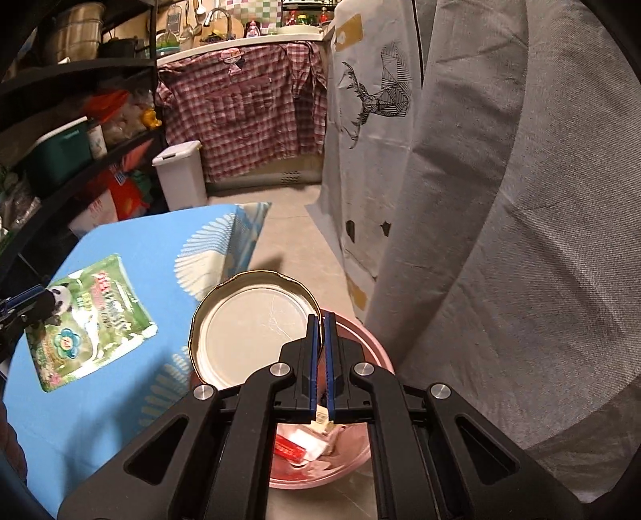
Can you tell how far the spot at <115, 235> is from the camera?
17.0 in.
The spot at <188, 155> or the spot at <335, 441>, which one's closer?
The spot at <335, 441>.
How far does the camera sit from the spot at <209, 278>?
13.4 in.
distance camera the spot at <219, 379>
4.3 in.
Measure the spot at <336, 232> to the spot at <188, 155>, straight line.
27.9 in.
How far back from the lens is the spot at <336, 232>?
36.6 in.
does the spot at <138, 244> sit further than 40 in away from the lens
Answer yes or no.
No.
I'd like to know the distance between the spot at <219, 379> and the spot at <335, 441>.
15.5 in.
